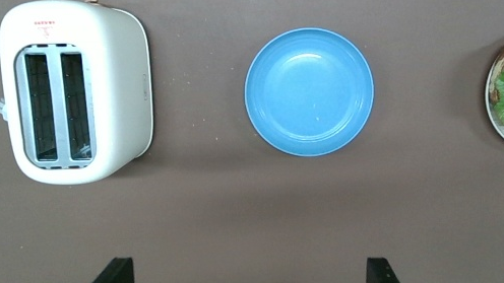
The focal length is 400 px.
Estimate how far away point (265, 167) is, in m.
0.649
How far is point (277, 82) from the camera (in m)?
0.620
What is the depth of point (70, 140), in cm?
47.9
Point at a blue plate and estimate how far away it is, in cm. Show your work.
Location: (308, 91)
Edges: (245, 92), (373, 92)
Apparent size = 373 - 245 = 128 px
True size ≈ 19.9 cm
Distance from the camera = focal length * true size / apparent size = 400 * 19.9 / 128 = 62.2 cm
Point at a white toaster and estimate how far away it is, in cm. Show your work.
Location: (77, 108)
Edges: (69, 1), (79, 183)
Apparent size = sqrt((79 - 69)^2 + (183 - 1)^2) = 182 px
True size ≈ 21.5 cm
Distance from the camera = focal length * true size / apparent size = 400 * 21.5 / 182 = 47.3 cm
